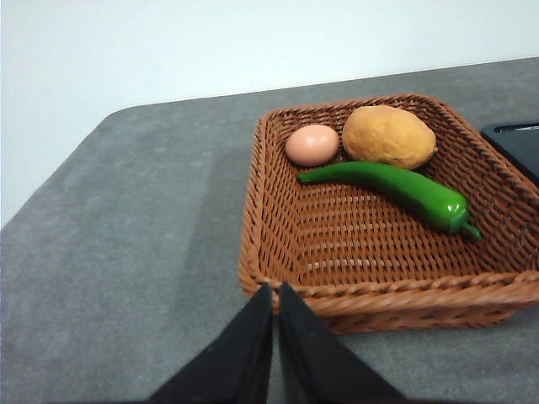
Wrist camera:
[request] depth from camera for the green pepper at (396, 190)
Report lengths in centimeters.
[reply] Approximately 32.2 cm
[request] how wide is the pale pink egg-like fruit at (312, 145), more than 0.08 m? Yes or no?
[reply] No
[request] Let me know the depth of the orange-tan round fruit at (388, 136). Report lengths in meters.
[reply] Approximately 0.356 m
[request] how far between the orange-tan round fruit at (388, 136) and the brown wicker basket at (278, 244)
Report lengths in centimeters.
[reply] Approximately 16.2 cm
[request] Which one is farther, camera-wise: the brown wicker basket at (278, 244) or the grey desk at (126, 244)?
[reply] The grey desk
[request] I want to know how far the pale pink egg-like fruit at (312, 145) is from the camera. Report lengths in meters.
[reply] Approximately 0.399 m
